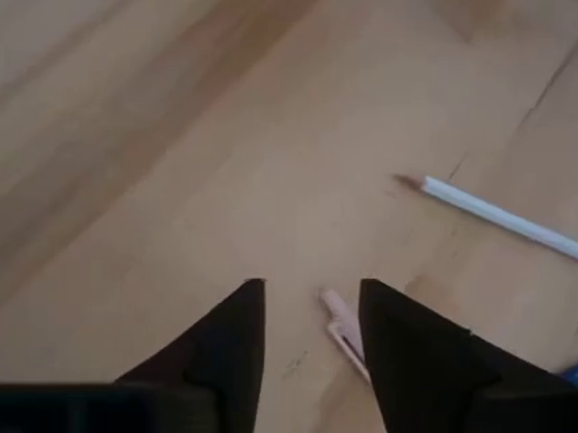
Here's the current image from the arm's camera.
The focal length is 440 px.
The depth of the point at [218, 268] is 16.3cm.
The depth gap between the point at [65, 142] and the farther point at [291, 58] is 3.5cm.
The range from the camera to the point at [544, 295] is 21.6cm.
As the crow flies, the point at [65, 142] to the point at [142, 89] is 3.4cm.
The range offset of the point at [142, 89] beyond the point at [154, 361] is 9.8cm.
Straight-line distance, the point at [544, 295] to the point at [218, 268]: 16.2cm.
